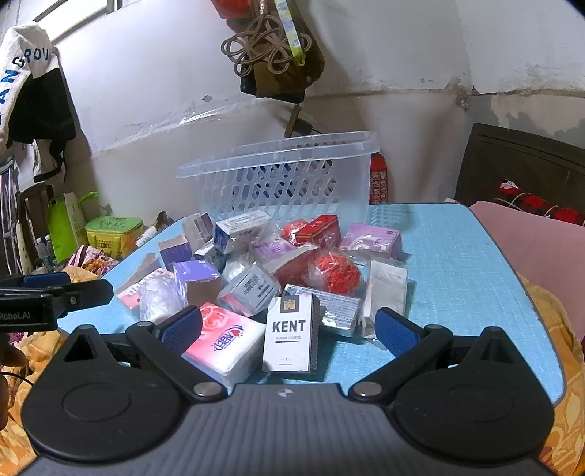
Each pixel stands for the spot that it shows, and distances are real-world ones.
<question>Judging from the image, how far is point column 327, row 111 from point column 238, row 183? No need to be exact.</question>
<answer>82 cm</answer>
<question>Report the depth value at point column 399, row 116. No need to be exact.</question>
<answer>100 cm</answer>
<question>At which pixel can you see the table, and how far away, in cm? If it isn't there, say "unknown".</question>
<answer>column 457, row 264, 26 cm</answer>
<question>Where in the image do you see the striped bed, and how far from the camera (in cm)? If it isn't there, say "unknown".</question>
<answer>unknown</answer>
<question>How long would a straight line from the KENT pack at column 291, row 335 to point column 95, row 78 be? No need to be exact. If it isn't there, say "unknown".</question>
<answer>137 cm</answer>
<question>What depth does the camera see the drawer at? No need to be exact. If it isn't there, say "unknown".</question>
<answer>unknown</answer>
